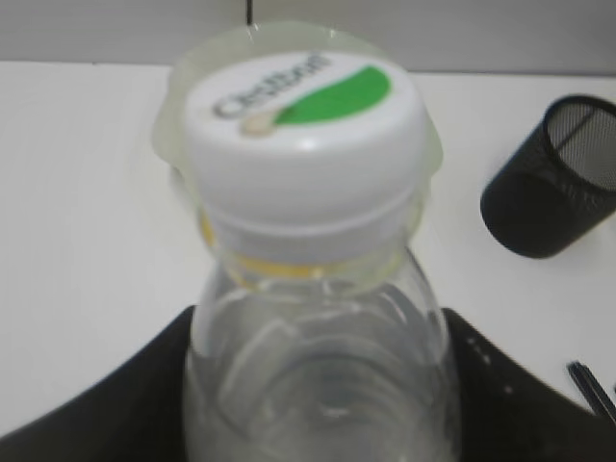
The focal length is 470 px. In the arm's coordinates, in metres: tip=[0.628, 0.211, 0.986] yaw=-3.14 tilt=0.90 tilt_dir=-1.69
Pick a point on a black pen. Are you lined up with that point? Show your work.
Black pen: pixel (595, 395)
Where the gripper would land if lowered vertically: (260, 428)
Error right in the image ≈ 0.233 m
Error up in the image ≈ 0.026 m
Image right, in the arm's axes = (cos(yaw), sin(yaw)) = (cos(-3.14), sin(-3.14)) = (-1.000, -0.002)
Image up, in the arm's axes = (-sin(yaw), cos(yaw)) = (0.002, -1.000)
Move = error right × image right + error up × image up = 0.233 × (-1.000, -0.002) + 0.026 × (0.002, -1.000) = (-0.233, -0.026) m
Target = tip + move = (0.628, 0.211) + (-0.233, -0.026) = (0.395, 0.185) m
Distance to move = √((-0.233)² + (-0.026)²) = 0.234 m
Lined up (within 0.02 m)? 0.234 ≥ 0.02, so no
